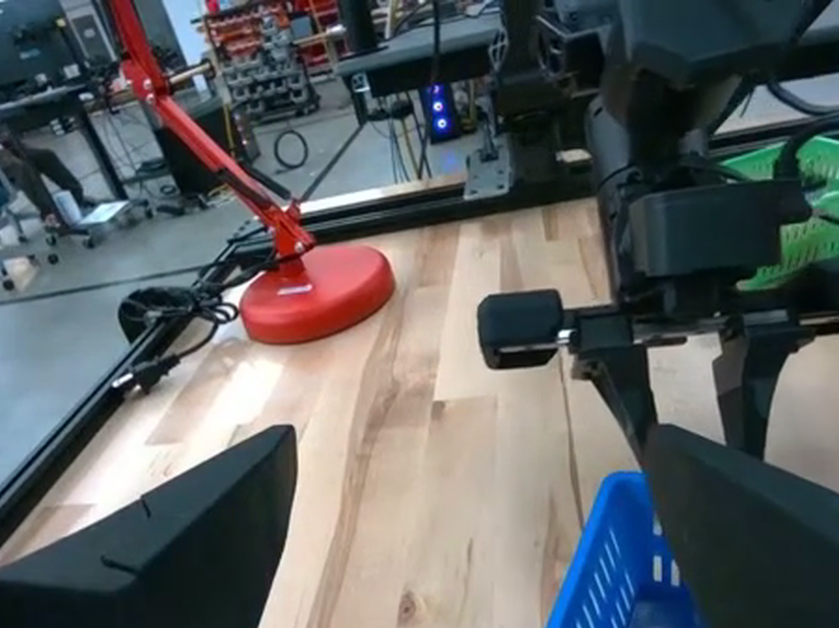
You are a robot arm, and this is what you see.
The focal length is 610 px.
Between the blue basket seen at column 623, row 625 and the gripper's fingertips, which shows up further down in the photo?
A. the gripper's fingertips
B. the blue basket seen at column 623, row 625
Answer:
B. the blue basket seen at column 623, row 625
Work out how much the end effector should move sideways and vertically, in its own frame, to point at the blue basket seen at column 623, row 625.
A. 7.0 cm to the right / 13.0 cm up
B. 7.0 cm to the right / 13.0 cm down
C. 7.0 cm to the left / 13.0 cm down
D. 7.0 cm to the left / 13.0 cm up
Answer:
B. 7.0 cm to the right / 13.0 cm down
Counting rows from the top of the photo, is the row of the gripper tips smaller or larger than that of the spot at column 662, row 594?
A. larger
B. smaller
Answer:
B. smaller
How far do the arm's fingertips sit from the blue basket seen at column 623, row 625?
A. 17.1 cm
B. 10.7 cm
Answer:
A. 17.1 cm
